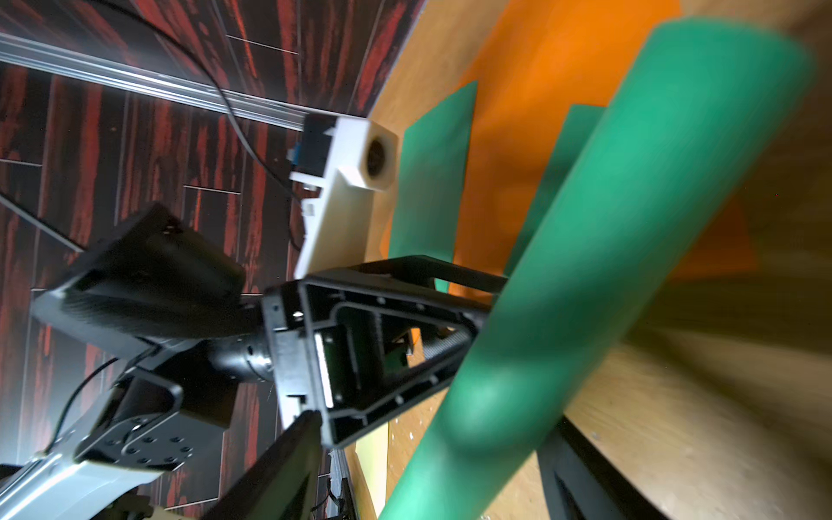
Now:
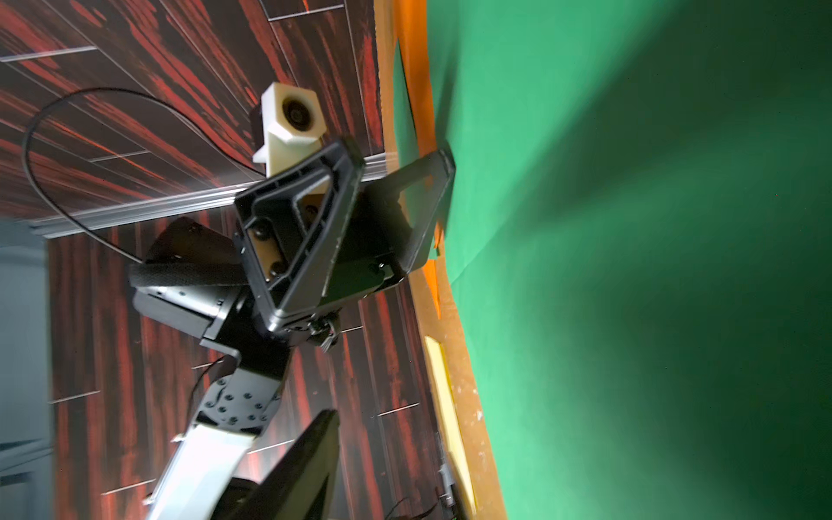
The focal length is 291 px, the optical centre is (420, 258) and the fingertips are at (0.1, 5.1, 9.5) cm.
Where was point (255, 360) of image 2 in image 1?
[197, 399]
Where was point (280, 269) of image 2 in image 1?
[348, 394]
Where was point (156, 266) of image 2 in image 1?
[108, 299]
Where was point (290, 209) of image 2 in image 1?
[370, 318]
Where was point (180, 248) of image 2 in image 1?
[148, 261]
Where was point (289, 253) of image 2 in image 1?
[361, 378]
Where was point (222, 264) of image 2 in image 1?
[214, 304]
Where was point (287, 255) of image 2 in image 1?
[358, 378]
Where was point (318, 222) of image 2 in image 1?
[428, 377]
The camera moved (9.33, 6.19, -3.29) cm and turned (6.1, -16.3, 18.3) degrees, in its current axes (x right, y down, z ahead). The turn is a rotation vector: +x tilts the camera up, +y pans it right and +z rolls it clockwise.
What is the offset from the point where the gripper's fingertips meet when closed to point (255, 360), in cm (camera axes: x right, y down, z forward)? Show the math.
In image 1: (197, 399)
Lens distortion: small
Corrected for the turn = (197, 399) rotated by (-6.1, 16.3, -18.3) degrees = (349, 464)
Parallax in y = 464 − 360 = 104 px
Pixels from centre = 464 − 258 = 206 px
Depth = (focal length × move down − pixels from centre × move ahead) ÷ parallax = (291 × 6.19 − 206 × (-3.29)) ÷ 104 = (1801.29 − (-677.74)) ÷ 104 = 2479.03 ÷ 104 = 23.8 cm
Right of the camera ≈ -13.5 cm
Down from the camera ≈ 7.8 cm
Offset = (right, down, depth) − fingertips = (-13.5, 7.8, 23.8) − (0.1, 5.1, 9.5) = (-13.6, 2.7, 14.3) cm
Between the fingers? no
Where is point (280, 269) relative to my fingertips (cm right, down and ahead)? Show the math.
In image 1: (348, 394)
Lens distortion: small
Corrected for the turn = (348, 394) rotated by (-6.1, 16.3, -18.3) degrees = (483, 436)
Parallax in x = 483 − 280 = 203 px
Pixels from centre = 483 − 420 = 63 px
Depth = (focal length × move right − pixels from centre × move ahead) ÷ parallax = (291 × 9.33 − 63 × (-3.29)) ÷ 203 = (2715.03 − (-207.27)) ÷ 203 = 2922.3 ÷ 203 = 14.4 cm
Right of the camera = (x − centre x) × depth ÷ focal length = (280 − 420) × 14.4 ÷ 291 = -6.9 cm
Down from the camera = (y − centre y) × depth ÷ focal length = (269 − 258) × 14.4 ÷ 291 = 0.5 cm
Offset = (right, down, depth) − fingertips = (-6.9, 0.5, 14.4) − (0.1, 5.1, 9.5) = (-7.0, -4.6, 4.9) cm
Between the fingers? no
